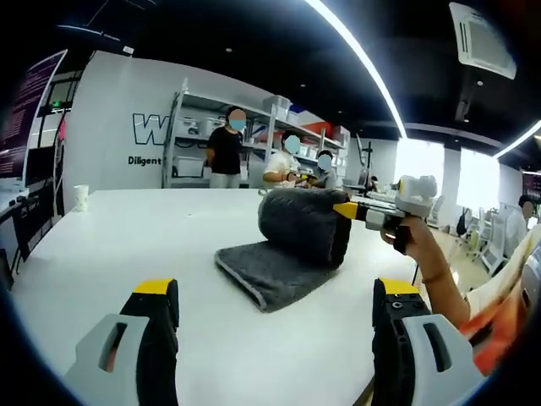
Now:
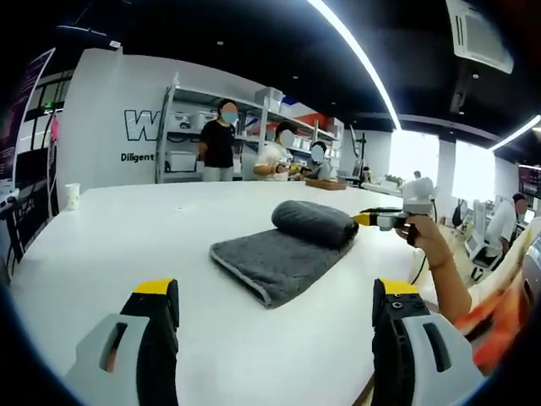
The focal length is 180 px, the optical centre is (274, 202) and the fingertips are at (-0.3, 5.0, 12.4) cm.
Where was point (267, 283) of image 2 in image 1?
[265, 289]
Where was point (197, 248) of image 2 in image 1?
[203, 253]
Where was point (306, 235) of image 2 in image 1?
[304, 242]
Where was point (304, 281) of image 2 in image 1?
[301, 289]
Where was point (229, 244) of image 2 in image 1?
[234, 250]
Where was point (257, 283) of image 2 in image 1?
[255, 288]
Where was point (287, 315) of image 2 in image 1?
[286, 321]
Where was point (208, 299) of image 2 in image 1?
[211, 303]
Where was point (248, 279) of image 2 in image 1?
[247, 284]
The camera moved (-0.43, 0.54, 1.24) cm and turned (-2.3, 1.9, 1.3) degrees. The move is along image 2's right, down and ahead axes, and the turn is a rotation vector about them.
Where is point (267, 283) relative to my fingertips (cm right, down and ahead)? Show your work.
In image 1: (265, 289)
Lens distortion: small
Corrected for the turn = (265, 289) rotated by (2.3, -1.9, -1.3) degrees = (261, 281)
Parallax in x = 261 - 267 = -6 px, too small to triangulate
Estimated depth ≈ 21.2 cm
Right of the camera ≈ -0.8 cm
Down from the camera ≈ 10.3 cm
Offset = (right, down, depth) - fingertips = (-0.8, 10.3, 21.2) - (-0.3, 5.0, 12.4) = (-0.5, 5.3, 8.8) cm
Between the fingers? no
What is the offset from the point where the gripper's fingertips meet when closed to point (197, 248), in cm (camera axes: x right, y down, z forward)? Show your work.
In image 1: (203, 253)
Lens distortion: small
Corrected for the turn = (203, 253) rotated by (2.3, -1.9, -1.3) degrees = (198, 248)
Parallax in x = 198 - 197 = 1 px, too small to triangulate
Estimated depth ≈ 29.9 cm
Right of the camera ≈ -14.0 cm
Down from the camera ≈ 8.3 cm
Offset = (right, down, depth) - fingertips = (-14.0, 8.3, 29.9) - (-0.3, 5.0, 12.4) = (-13.7, 3.3, 17.5) cm
Between the fingers? no
